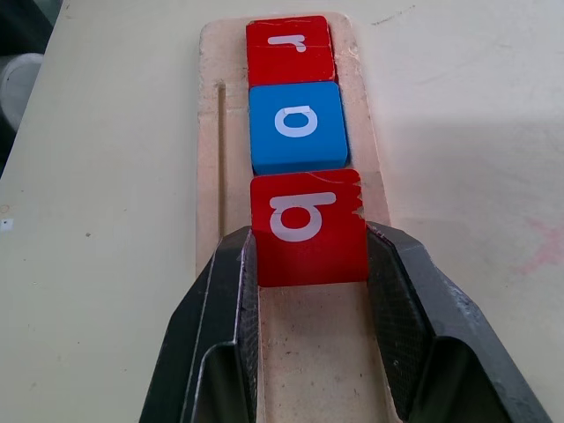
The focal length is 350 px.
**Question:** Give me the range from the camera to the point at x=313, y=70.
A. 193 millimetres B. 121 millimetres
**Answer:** B. 121 millimetres

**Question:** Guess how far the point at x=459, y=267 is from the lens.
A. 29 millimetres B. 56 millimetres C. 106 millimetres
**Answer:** C. 106 millimetres

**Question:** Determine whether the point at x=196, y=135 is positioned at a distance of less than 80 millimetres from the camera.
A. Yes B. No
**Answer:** B. No

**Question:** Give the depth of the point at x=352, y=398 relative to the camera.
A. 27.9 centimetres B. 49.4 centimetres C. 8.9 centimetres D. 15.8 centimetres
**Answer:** C. 8.9 centimetres

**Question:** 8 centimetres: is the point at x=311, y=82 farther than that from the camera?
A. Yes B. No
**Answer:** A. Yes

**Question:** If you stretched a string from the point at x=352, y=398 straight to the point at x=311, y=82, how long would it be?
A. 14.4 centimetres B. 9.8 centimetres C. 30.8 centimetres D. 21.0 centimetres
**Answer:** B. 9.8 centimetres

